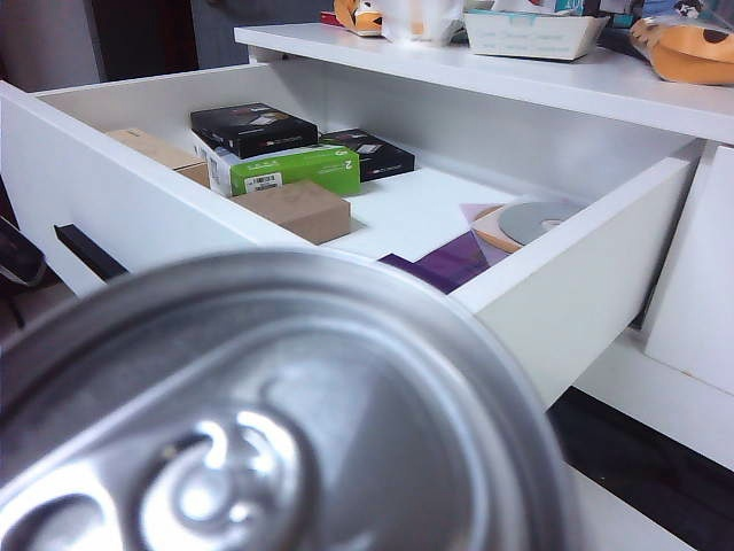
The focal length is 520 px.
Going straight from the surface at [621, 147] to the surface at [673, 489] covers 33.2 cm.
Going straight from the surface at [658, 148] to the surface at [689, 369] covers 19.8 cm.
From the camera's viewpoint, the closer of the surface at [397, 201] and the surface at [689, 369] is the surface at [689, 369].
The distance from the surface at [397, 201] to the surface at [682, 484] is 40.3 cm.
The distance between the camera and the surface at [621, 147] comes out to 50.7 cm.
The surface at [658, 148] appears at a camera distance of 47.9 cm.
